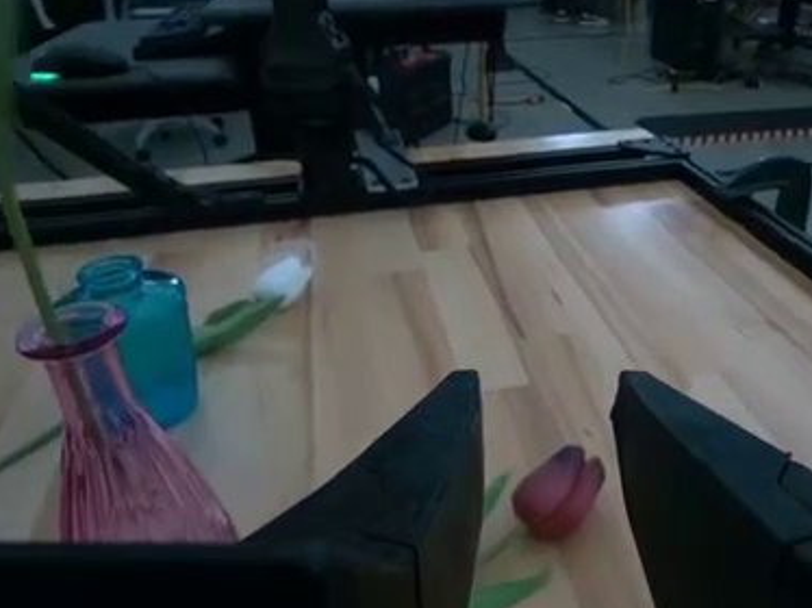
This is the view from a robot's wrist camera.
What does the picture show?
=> A gripper is over a wooden table with a red tulip, a white tulip, a pink glass vase and a blue glass bottle, with a dim workspace behind.
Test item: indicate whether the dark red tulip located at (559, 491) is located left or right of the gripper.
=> Right
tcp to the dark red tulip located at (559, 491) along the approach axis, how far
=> 17.7 centimeters
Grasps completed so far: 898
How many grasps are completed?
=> 898 grasps
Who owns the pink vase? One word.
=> Unknown
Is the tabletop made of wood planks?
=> Yes, the tabletop has a wood plank look.
